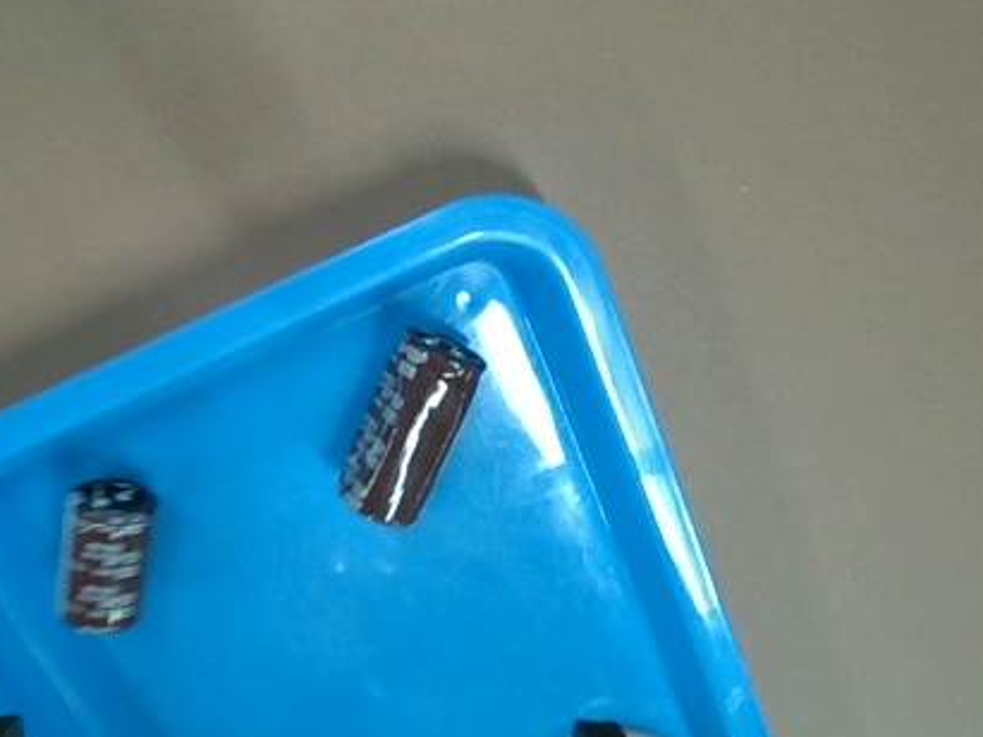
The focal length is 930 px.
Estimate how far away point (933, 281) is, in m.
0.319
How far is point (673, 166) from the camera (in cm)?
30.1
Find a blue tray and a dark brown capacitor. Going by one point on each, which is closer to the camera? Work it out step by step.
Blue tray: pixel (326, 661), depth ≈ 35.7 cm
Dark brown capacitor: pixel (426, 391), depth ≈ 29.2 cm
Depths: 29.2 < 35.7
Answer: dark brown capacitor
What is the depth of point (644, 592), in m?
0.349
